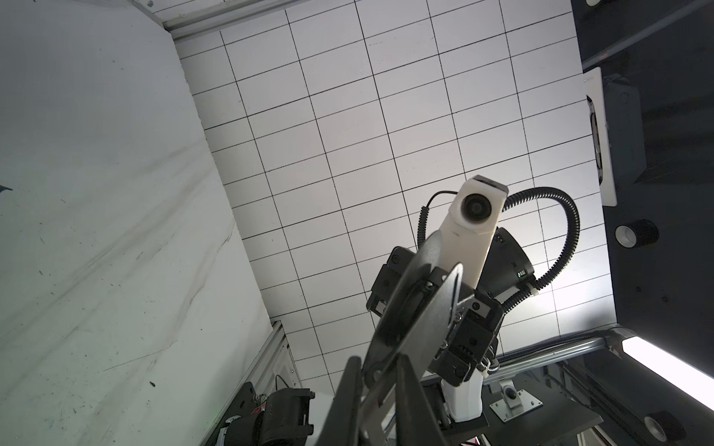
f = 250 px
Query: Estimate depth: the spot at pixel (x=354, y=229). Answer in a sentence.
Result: The camera is separated from the spot at pixel (x=354, y=229) by 67.2 centimetres.
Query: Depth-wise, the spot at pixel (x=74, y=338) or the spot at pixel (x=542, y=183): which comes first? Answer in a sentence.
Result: Of the two, the spot at pixel (x=74, y=338) and the spot at pixel (x=542, y=183), the one nearest the camera is the spot at pixel (x=74, y=338).
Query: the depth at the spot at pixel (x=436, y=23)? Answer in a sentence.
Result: The depth of the spot at pixel (x=436, y=23) is 60.8 centimetres.
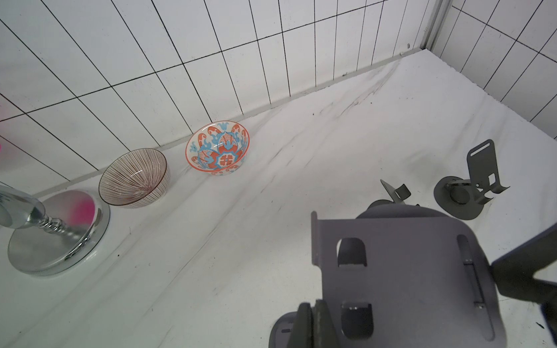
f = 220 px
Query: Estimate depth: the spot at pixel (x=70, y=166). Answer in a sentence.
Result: The camera is separated from the spot at pixel (x=70, y=166) by 54.3 centimetres.
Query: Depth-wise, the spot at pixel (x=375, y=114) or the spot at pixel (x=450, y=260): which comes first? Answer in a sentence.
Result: Of the two, the spot at pixel (x=375, y=114) and the spot at pixel (x=450, y=260), the one nearest the camera is the spot at pixel (x=450, y=260).
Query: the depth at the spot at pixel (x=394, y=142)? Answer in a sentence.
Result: The depth of the spot at pixel (x=394, y=142) is 45.5 centimetres.
